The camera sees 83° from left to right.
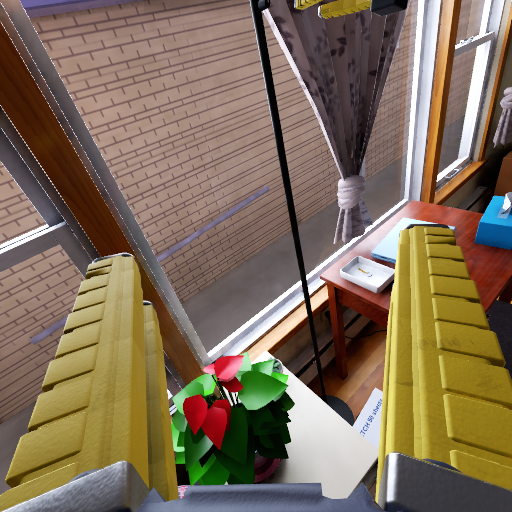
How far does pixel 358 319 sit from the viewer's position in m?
1.697

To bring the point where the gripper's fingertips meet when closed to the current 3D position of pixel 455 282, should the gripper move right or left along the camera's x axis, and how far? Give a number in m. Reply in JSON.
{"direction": "right", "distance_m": 0.056}

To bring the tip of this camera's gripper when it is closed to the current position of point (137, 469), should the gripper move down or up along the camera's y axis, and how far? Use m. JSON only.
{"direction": "down", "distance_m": 0.035}

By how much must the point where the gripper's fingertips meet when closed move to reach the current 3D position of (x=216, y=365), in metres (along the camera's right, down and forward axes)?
(-0.085, 0.211, 0.435)

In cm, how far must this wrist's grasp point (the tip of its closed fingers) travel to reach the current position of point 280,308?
133.5

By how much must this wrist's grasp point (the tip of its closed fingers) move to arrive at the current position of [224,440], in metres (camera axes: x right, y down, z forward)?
(-0.065, 0.340, 0.400)

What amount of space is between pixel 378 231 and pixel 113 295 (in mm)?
1401

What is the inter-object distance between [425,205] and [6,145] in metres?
1.611

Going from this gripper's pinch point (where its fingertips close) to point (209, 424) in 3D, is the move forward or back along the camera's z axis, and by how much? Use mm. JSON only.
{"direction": "forward", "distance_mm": 387}

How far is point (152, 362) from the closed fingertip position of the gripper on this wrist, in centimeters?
6.5

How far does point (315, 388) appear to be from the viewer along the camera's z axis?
1.595 metres

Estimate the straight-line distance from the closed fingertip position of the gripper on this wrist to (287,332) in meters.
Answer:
1.257

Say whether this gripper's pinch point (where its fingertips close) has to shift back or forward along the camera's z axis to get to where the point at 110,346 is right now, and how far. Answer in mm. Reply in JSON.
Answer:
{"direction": "back", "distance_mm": 61}

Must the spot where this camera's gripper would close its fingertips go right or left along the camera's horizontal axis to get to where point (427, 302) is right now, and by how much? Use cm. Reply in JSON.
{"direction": "right", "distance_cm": 4.5}

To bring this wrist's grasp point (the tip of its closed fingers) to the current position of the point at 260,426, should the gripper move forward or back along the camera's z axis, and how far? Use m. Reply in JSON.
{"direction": "forward", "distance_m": 0.431}

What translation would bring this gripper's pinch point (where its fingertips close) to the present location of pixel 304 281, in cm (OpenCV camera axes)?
(14.6, 6.9, 75.3)

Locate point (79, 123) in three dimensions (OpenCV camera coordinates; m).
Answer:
(-0.431, -0.324, 0.704)

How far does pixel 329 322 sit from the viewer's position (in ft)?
5.180

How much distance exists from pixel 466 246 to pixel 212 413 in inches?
45.01

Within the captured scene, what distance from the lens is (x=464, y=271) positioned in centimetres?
9.3
